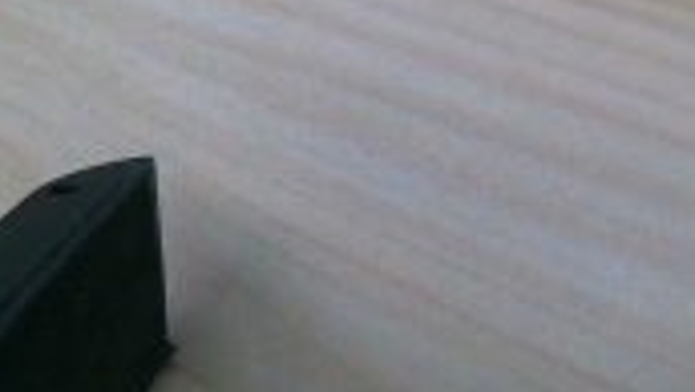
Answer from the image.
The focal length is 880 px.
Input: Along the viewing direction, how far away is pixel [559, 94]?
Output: Pixel [559, 94] sits about 4.5 inches away.
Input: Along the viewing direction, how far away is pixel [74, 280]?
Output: Pixel [74, 280] sits about 2.8 inches away.
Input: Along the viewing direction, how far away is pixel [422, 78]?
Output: Pixel [422, 78] sits about 4.6 inches away.
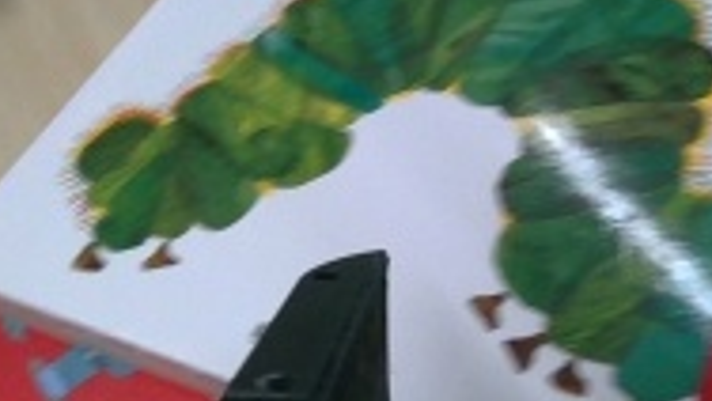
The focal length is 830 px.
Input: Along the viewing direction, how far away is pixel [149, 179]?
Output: Pixel [149, 179] sits about 6.7 inches away.
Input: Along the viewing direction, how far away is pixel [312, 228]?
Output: Pixel [312, 228] sits about 6.0 inches away.
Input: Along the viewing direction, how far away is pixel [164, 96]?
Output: Pixel [164, 96] sits about 7.2 inches away.
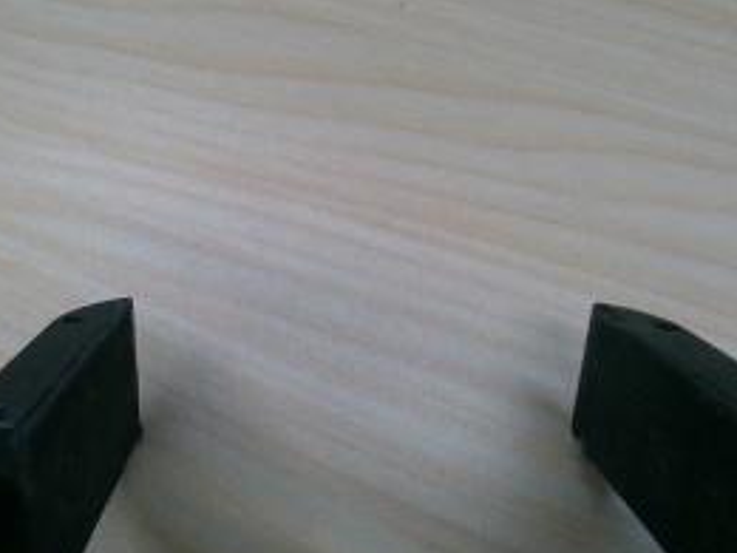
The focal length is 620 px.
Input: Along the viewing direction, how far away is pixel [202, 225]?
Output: Pixel [202, 225] sits about 4.8 inches away.
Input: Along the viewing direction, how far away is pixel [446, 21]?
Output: Pixel [446, 21] sits about 6.4 inches away.
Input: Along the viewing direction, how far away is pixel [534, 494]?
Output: Pixel [534, 494] sits about 4.0 inches away.
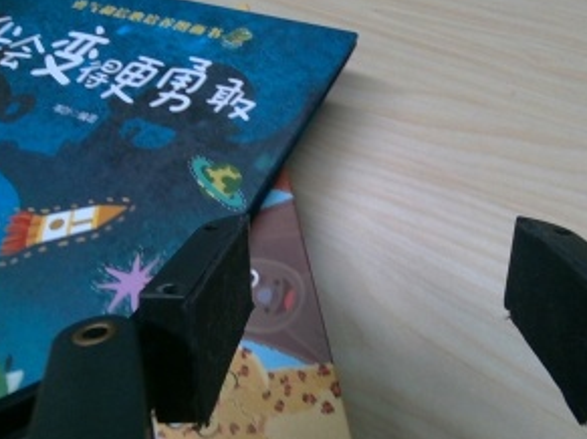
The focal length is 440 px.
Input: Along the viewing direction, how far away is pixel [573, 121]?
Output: Pixel [573, 121] sits about 7.9 inches away.
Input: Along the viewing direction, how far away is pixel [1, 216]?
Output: Pixel [1, 216] sits about 6.7 inches away.
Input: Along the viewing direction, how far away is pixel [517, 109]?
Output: Pixel [517, 109] sits about 8.3 inches away.
